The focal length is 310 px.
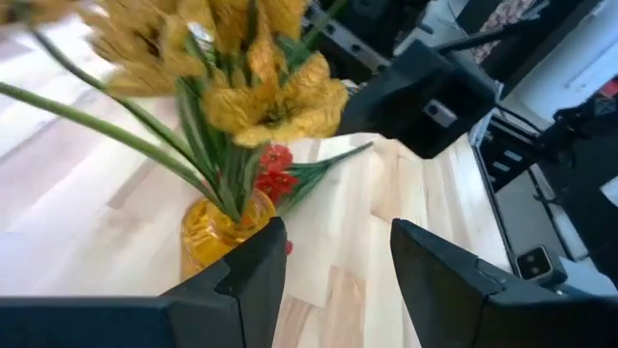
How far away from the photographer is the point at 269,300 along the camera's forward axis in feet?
0.26

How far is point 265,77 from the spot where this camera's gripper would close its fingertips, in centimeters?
6.2

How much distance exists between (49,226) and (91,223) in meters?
0.03

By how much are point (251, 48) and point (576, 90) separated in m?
4.51

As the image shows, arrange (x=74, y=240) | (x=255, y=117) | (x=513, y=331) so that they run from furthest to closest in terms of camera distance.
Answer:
1. (x=74, y=240)
2. (x=255, y=117)
3. (x=513, y=331)

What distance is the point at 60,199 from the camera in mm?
266

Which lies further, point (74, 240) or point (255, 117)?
point (74, 240)

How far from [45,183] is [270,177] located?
19.6 cm

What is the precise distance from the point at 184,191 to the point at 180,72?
23.2cm

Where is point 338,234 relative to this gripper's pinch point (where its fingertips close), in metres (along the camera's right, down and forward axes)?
(0.021, 0.047, 0.253)

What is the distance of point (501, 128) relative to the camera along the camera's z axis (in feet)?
2.46

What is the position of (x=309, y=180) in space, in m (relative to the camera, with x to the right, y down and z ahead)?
(-0.003, 0.004, 0.394)

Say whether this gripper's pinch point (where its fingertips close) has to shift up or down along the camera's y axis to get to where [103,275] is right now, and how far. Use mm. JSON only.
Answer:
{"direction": "down", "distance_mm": 58}

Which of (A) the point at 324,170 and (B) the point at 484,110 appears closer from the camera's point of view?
(B) the point at 484,110

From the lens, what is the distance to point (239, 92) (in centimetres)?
11.5

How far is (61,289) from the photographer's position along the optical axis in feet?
0.74

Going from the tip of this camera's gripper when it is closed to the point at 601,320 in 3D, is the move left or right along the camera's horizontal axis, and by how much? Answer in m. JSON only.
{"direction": "right", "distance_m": 0.025}

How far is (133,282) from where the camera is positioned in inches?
9.73

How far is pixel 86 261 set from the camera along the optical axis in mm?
244

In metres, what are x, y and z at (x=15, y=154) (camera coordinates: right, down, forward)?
(-0.263, -0.020, 0.276)

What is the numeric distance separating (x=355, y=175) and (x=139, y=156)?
0.27 m

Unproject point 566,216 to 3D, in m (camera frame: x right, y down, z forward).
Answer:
(2.027, 0.309, 2.464)

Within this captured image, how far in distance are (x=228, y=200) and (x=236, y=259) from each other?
0.11 m

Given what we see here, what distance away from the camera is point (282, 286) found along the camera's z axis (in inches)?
3.74

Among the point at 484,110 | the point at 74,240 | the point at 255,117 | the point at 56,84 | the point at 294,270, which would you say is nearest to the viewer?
the point at 255,117

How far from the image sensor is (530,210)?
2473 mm

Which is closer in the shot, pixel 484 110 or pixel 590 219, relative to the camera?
pixel 484 110
